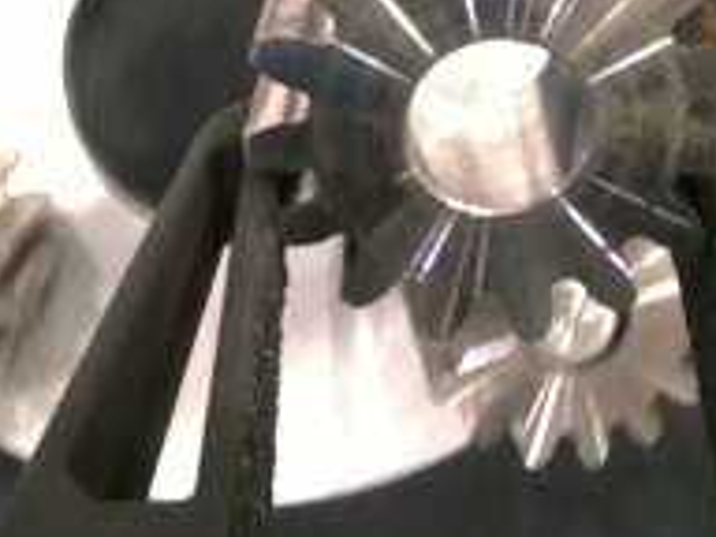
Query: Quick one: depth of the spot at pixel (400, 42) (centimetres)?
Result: 9.8
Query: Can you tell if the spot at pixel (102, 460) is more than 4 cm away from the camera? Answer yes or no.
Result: yes
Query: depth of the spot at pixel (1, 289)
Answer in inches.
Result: 6.4
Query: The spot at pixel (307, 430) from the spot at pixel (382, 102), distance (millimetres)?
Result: 101
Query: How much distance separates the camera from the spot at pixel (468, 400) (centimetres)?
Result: 16.8
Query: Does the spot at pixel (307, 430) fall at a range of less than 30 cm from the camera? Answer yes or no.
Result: yes
